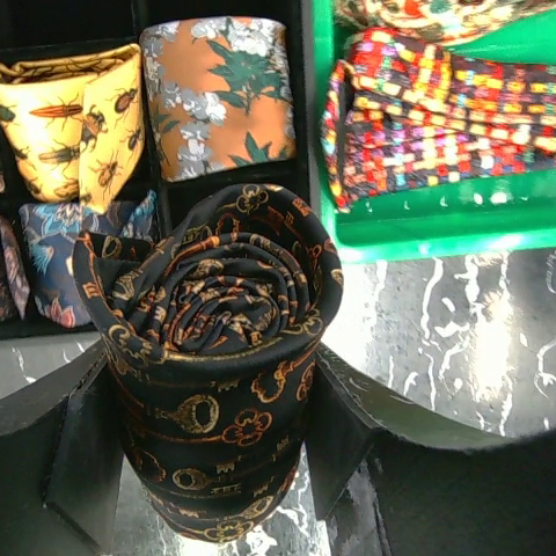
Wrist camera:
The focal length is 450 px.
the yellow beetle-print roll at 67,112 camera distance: 227 mm
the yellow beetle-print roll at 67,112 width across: 69 mm
